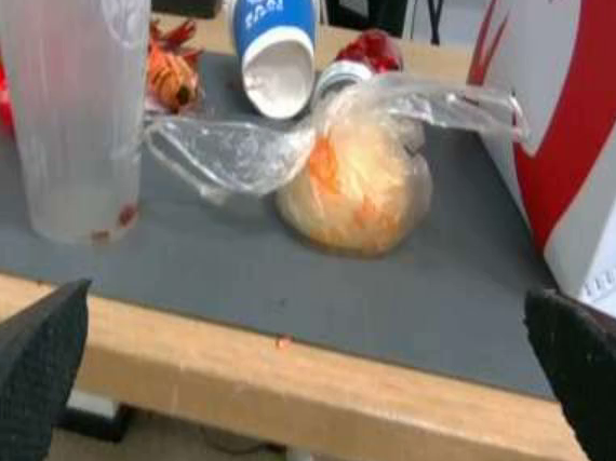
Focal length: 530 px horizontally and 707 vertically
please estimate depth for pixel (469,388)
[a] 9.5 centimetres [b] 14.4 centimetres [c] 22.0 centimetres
c
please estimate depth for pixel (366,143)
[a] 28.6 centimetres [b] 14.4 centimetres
a
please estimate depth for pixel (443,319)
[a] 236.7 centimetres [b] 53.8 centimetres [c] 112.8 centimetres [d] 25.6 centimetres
d
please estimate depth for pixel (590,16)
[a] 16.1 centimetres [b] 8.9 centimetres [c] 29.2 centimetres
c
